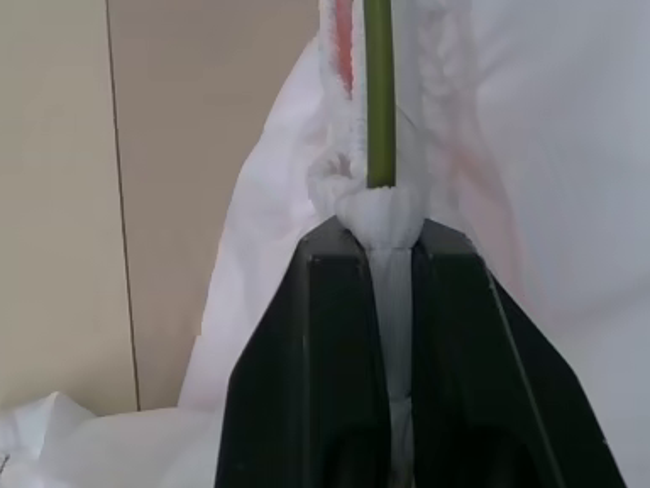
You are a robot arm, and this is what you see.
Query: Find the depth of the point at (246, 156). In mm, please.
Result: 286 mm
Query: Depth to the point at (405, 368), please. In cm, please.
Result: 7.8 cm
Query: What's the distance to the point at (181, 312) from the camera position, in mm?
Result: 281 mm
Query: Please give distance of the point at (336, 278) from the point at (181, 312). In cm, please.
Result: 22.0 cm
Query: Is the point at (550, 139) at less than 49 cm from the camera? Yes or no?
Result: yes
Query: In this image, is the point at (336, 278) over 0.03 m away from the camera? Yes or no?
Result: yes
